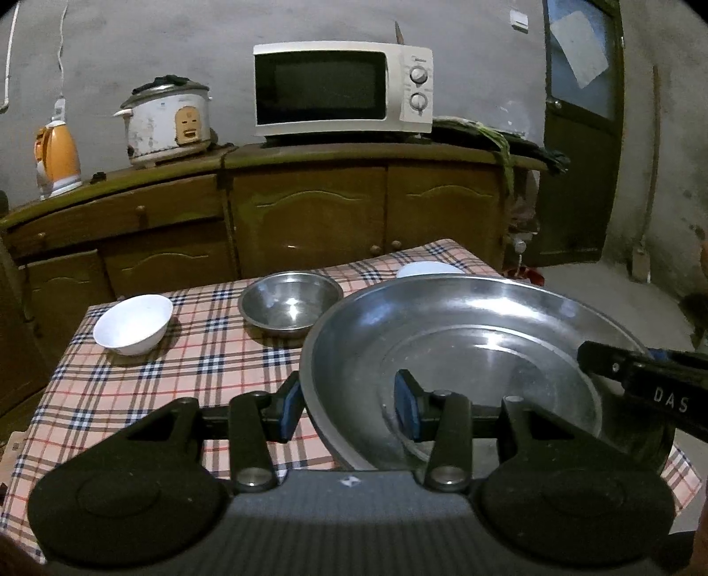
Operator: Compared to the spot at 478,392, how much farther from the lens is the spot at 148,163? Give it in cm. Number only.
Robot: 56.2
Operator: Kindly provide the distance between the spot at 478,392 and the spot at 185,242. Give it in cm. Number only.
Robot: 77.1
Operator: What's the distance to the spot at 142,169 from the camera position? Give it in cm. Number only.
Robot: 74.3
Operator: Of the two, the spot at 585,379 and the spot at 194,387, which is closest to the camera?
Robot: spot at 585,379
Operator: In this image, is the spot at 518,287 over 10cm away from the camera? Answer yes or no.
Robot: Yes.
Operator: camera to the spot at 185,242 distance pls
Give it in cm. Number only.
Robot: 73.9
